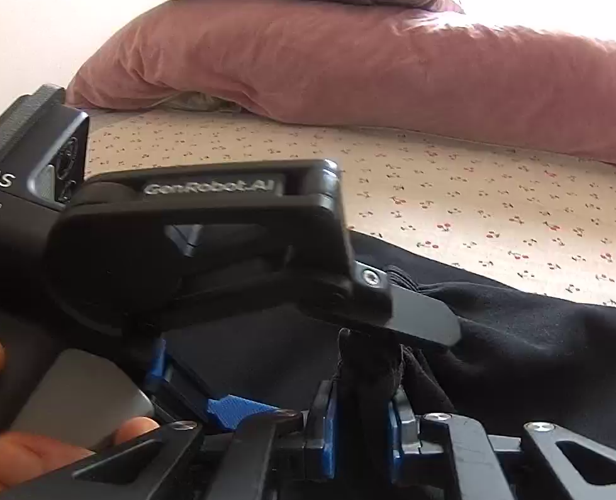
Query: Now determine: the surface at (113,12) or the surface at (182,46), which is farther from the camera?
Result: surface at (113,12)
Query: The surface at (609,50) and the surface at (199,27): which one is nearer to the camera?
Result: surface at (609,50)
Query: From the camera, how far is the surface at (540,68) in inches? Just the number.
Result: 21.1
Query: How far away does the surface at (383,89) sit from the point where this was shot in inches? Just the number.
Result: 24.2
